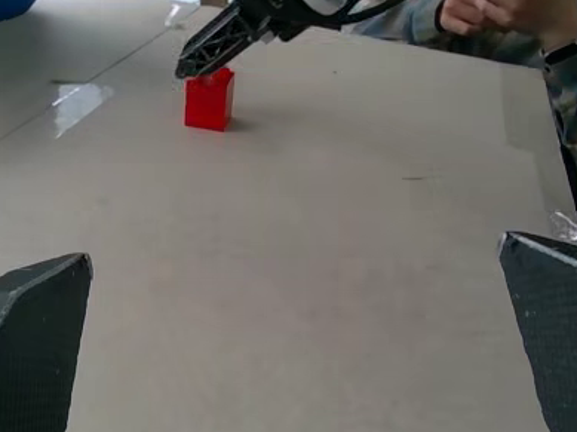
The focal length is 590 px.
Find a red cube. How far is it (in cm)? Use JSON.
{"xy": [208, 92], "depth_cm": 40.7}
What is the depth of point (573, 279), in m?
0.081
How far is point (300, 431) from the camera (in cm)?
22.0
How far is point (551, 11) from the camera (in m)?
0.614
